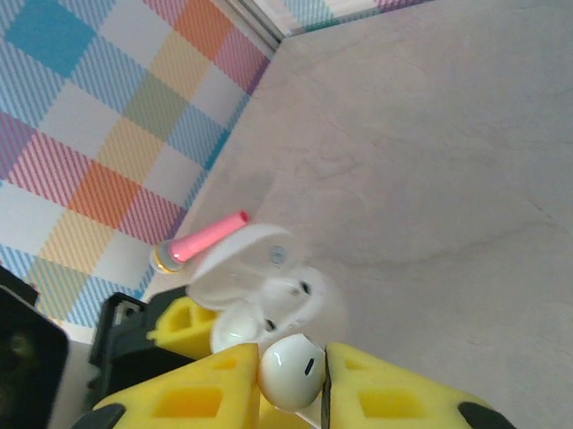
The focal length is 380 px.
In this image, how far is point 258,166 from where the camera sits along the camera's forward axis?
582 mm

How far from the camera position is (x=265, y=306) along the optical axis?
11.9cm

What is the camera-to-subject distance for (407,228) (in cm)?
36.1

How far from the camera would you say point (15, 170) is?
21.73 inches

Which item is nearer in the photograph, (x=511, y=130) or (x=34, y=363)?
(x=34, y=363)

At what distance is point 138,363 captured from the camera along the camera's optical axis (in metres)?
0.15

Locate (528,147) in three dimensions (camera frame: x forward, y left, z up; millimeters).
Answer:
(318, -203, 57)

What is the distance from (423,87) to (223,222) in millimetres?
306

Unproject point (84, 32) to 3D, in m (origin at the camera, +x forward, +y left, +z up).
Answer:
(0.575, 0.305, 0.275)

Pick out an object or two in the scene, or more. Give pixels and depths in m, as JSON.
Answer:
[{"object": "small glossy white plastic earbud", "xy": [290, 365], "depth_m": 0.079}]

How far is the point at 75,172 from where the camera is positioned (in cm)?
60.2

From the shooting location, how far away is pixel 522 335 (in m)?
0.26

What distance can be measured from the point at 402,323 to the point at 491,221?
0.11 m

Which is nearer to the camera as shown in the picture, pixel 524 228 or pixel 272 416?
pixel 272 416

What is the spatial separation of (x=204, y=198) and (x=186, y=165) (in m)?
0.10

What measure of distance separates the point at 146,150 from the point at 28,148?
6.80 inches

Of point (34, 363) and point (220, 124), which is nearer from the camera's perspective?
point (34, 363)

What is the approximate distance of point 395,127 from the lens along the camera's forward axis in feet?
1.41
